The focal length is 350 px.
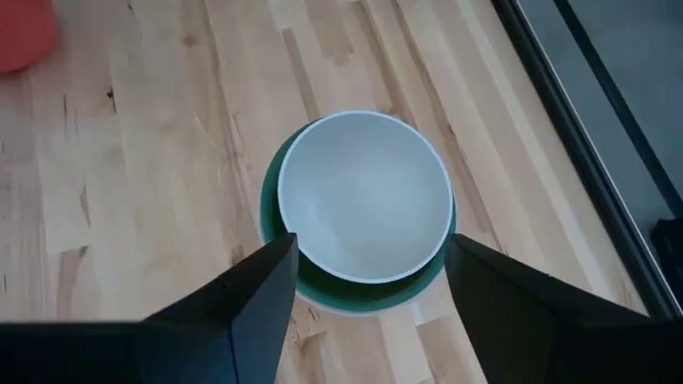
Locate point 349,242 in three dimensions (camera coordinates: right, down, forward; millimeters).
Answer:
(7, 43, 302)

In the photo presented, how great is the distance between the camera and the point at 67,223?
0.371 meters

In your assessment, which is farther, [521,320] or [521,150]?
[521,150]

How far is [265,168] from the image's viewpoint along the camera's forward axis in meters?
0.410

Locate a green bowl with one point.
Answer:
(280, 230)

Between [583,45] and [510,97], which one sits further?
[583,45]

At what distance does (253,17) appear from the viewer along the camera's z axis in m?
0.466

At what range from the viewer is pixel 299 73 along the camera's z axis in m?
0.449

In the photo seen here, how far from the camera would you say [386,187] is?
0.315 metres

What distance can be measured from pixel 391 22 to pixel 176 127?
320 mm

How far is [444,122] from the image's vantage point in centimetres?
45.0

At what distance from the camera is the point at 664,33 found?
1.651m

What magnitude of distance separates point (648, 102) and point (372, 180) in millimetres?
1849

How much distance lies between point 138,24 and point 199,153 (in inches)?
7.95

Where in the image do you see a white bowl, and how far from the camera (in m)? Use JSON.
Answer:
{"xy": [363, 192], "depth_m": 0.315}

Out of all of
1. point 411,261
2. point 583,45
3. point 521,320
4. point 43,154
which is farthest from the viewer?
point 583,45

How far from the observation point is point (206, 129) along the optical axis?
16.37 inches

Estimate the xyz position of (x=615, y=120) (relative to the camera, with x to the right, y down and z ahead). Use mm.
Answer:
(1188, -317, 1489)

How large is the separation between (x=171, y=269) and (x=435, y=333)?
11.57 inches
